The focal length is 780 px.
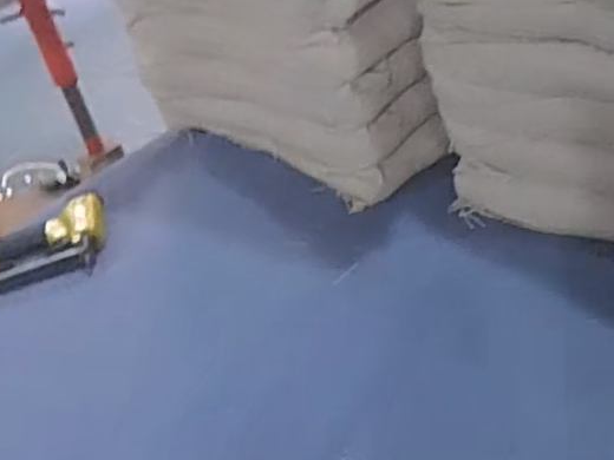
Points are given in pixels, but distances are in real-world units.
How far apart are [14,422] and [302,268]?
361 millimetres

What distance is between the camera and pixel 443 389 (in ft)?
2.655

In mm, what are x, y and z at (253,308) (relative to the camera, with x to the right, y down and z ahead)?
(-58, 94, 980)

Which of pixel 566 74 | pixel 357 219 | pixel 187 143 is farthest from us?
pixel 187 143

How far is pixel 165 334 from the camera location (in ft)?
3.226

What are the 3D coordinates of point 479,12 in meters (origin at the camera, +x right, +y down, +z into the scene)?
(0.197, -0.246, 0.851)

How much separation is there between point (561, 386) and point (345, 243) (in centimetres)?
35.9

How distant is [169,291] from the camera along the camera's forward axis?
41.18 inches

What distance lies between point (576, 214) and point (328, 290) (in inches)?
12.39

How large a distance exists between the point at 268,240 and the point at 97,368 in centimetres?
26.3

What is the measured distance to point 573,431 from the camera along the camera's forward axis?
0.749 meters

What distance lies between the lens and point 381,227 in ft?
3.414

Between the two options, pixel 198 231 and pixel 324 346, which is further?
pixel 198 231

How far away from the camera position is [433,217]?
1.024 m

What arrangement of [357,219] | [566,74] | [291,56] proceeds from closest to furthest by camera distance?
[566,74]
[291,56]
[357,219]

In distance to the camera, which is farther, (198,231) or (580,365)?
(198,231)

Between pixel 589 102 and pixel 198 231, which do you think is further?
pixel 198 231

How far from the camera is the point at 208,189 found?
1210 millimetres

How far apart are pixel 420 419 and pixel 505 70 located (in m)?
0.405

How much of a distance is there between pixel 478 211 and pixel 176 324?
402mm

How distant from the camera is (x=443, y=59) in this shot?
3.077 ft

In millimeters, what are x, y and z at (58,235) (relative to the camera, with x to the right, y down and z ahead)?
(-333, 4, 1157)

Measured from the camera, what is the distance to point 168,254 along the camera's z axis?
1108mm
